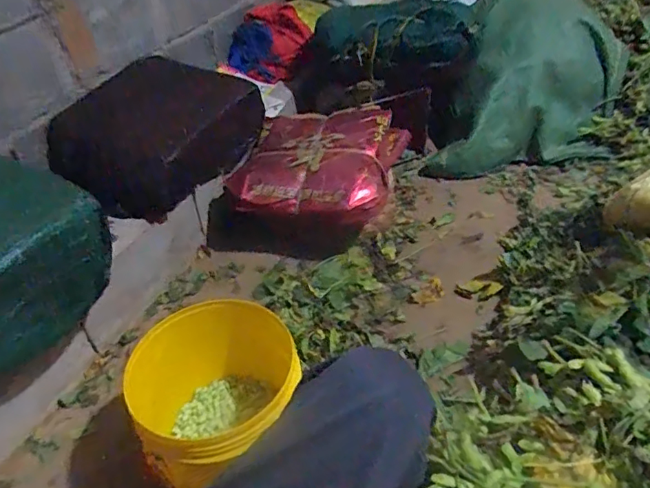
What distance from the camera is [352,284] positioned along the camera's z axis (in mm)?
1192

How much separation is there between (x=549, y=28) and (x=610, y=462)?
51.82 inches

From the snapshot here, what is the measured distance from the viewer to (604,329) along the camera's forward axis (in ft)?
2.658

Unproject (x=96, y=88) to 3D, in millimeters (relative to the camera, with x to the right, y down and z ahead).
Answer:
(-529, -359, 1161)

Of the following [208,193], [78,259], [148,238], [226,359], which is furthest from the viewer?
[208,193]

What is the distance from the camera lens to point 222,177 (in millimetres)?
1303

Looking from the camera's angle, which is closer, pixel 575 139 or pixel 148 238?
pixel 148 238

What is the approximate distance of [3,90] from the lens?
100.2cm

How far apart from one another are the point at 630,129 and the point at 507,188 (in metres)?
0.480

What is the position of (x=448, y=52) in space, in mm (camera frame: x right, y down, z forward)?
(364, -562, 1479)

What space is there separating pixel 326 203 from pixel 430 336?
1.251 feet

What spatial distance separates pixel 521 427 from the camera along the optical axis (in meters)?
0.498

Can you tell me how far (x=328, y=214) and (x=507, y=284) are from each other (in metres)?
0.445

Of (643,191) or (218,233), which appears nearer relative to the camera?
(643,191)

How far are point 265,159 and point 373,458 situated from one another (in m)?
0.953

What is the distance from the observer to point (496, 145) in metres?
1.460

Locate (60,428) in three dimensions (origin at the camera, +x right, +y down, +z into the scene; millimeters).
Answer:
(-533, 372, 1015)

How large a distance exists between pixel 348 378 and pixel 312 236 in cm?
80.3

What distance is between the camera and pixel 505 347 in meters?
0.987

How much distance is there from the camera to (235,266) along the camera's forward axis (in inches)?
51.02

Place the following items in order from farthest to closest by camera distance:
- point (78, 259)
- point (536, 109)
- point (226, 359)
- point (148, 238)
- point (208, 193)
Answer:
point (536, 109) > point (208, 193) > point (148, 238) > point (226, 359) > point (78, 259)

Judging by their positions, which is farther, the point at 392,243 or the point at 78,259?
the point at 392,243

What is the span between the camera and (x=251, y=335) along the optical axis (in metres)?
0.925
